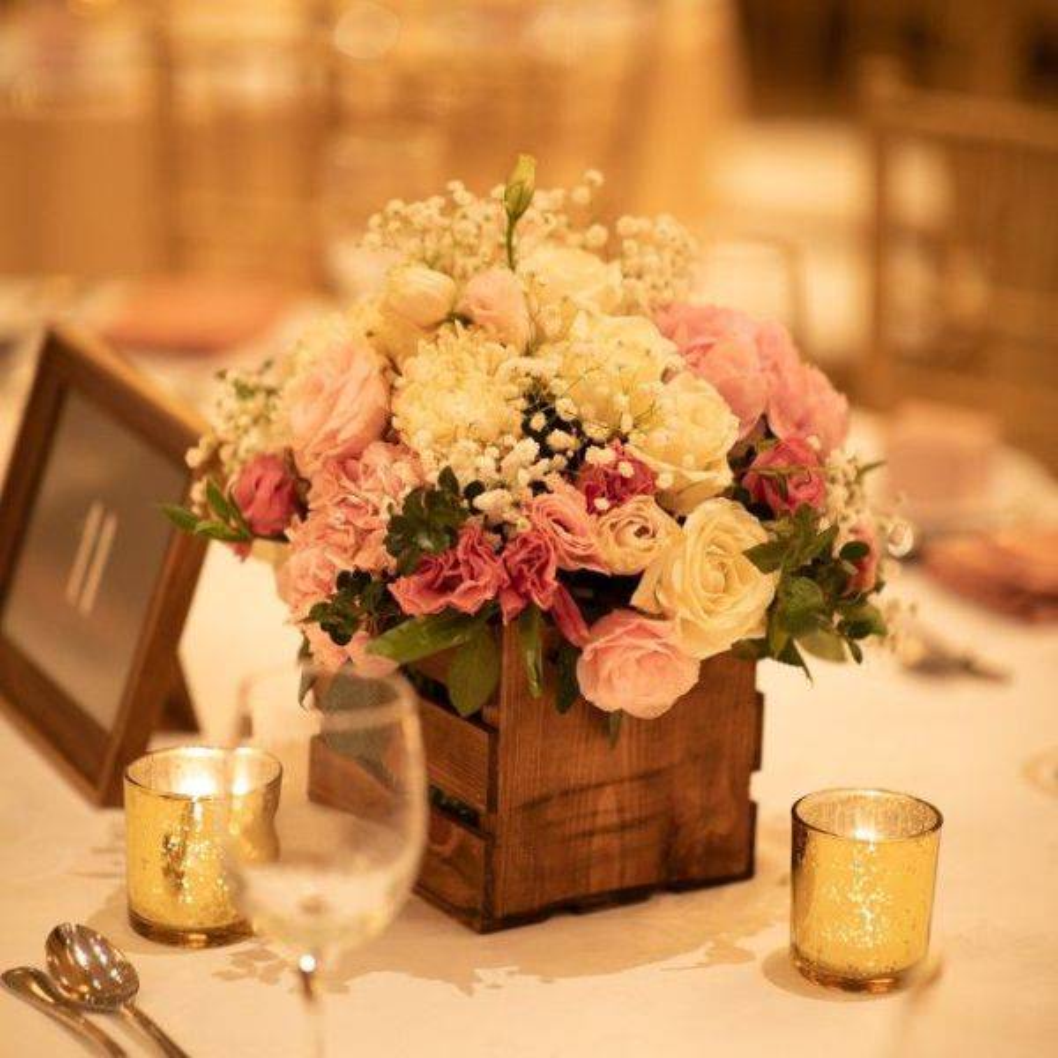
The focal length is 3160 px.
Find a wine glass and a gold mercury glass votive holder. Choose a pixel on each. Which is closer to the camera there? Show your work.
Wine glass: at (334, 815), depth ≈ 112.4 cm
Gold mercury glass votive holder: at (863, 887), depth ≈ 124.6 cm
Compare the depths: 112.4 < 124.6
Closer to the camera: wine glass
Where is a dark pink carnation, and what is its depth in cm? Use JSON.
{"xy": [454, 577], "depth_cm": 124.1}
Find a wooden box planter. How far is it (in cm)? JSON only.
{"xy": [584, 797], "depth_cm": 131.3}
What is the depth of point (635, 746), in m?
1.325
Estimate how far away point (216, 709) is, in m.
1.562
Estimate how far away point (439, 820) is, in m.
1.321
